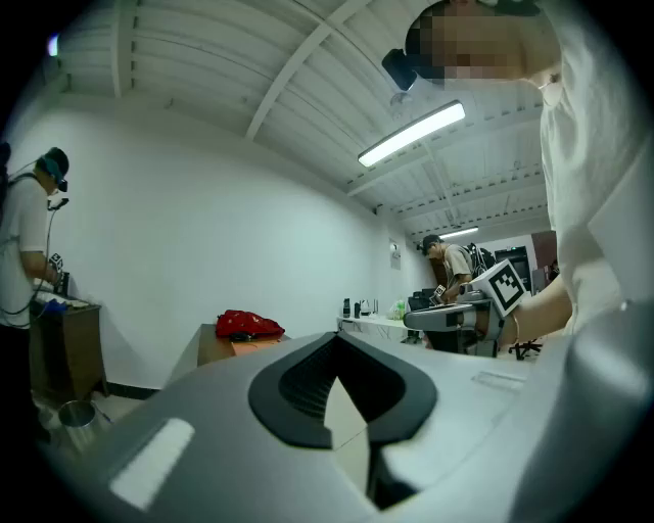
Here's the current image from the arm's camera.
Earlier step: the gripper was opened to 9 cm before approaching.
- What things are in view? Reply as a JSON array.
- ["people", "ceiling lights", "red bag or cloth", "desk", "metal bin", "white table", "cube with a marker", "gripper"]
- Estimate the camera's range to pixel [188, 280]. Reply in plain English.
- Approximately 0.97 meters.
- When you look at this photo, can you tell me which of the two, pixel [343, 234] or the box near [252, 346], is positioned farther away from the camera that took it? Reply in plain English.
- pixel [343, 234]
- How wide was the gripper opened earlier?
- The gripper was opened to 9 cm.
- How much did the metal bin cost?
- Can't tell from the photo
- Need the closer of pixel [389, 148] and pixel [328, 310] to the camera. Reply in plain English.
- Pixel [389, 148] is nearer.
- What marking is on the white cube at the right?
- A black-and-white square fiducial pattern
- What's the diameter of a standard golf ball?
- About 43 mm
